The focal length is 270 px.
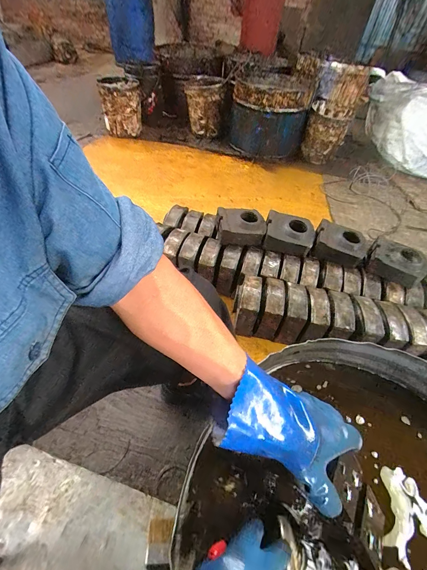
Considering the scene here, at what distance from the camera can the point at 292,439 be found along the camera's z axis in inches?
11.91

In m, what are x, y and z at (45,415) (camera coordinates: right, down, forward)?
(-0.249, 0.194, 0.400)

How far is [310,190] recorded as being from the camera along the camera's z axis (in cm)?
187.1

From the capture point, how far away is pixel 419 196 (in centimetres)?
189.7

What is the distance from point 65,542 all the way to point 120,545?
0.119 m

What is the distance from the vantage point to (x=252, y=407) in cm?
29.8

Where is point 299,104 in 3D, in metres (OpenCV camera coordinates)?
(0.693, -1.456, 2.176)

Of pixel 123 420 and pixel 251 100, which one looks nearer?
pixel 123 420

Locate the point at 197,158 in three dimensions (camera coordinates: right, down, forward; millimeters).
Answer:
(-119, -955, 2034)

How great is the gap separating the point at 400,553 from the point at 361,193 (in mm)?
1956

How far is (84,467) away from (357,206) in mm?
1966

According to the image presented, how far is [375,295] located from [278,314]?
1.261 ft

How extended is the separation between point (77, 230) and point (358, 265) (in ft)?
3.383

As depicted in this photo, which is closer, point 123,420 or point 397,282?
point 123,420

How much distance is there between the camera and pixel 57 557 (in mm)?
570

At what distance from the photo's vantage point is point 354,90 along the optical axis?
2.038 metres

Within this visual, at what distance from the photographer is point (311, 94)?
2.078m

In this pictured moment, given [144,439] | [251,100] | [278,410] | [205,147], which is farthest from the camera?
[205,147]

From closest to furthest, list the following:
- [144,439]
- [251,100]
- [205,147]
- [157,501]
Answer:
[157,501], [144,439], [251,100], [205,147]

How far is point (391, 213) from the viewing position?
5.948 feet

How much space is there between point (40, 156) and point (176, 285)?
0.176 m

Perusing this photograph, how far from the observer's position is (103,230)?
0.868 feet

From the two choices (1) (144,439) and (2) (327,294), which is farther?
(2) (327,294)
